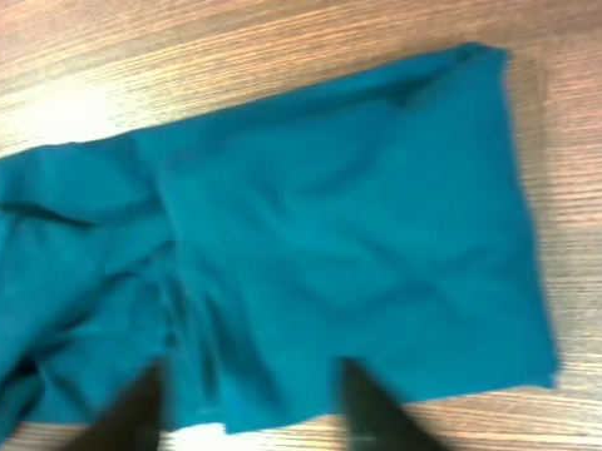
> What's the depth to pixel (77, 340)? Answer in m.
0.287 m
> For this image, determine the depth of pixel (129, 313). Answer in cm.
27.6 cm
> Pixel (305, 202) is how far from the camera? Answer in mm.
237 mm
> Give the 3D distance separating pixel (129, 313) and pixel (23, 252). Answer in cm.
9.0 cm
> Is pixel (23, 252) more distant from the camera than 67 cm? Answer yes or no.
no
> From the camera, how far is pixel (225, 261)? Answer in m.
0.252 m
